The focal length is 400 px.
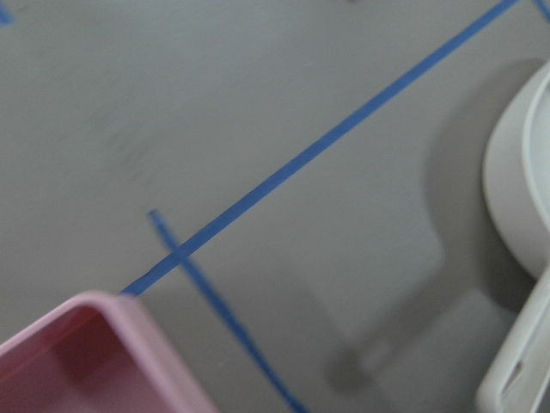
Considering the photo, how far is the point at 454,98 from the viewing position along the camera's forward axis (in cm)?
34.9

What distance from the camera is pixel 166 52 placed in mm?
304

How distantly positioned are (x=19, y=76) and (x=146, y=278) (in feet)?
0.555

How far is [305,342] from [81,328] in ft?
0.522

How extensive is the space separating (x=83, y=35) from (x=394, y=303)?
1.024 feet

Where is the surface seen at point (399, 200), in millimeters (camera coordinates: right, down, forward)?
(102, -7, 329)

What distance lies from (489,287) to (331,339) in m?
0.145

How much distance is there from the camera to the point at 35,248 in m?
0.274

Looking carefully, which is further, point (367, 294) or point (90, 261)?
point (367, 294)

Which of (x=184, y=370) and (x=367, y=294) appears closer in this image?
(x=184, y=370)

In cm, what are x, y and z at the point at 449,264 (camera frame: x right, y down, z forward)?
(14.5, 4.6, 33.2)

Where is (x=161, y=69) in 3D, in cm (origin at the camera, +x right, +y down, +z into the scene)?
(-8.6, -10.5, 30.2)

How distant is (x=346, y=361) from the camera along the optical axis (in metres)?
0.307

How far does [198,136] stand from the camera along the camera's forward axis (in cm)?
30.2

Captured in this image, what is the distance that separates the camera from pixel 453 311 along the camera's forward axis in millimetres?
328

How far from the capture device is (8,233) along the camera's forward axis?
272mm

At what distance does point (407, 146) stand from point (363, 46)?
0.092 metres

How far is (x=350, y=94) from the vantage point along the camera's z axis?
0.330m

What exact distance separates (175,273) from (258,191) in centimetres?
8.6

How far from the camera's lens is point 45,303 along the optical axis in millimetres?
272

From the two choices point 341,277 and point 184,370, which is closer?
point 184,370
